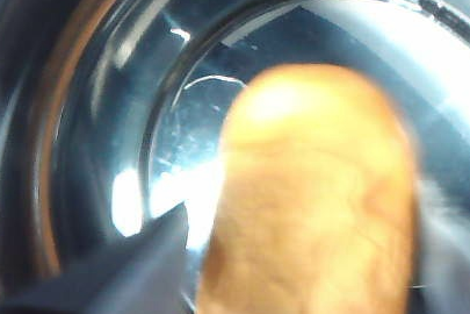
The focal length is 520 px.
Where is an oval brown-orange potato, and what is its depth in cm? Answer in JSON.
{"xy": [308, 262], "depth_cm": 11.7}
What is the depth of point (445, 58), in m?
0.200
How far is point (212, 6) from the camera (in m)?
0.191
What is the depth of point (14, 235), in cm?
15.5
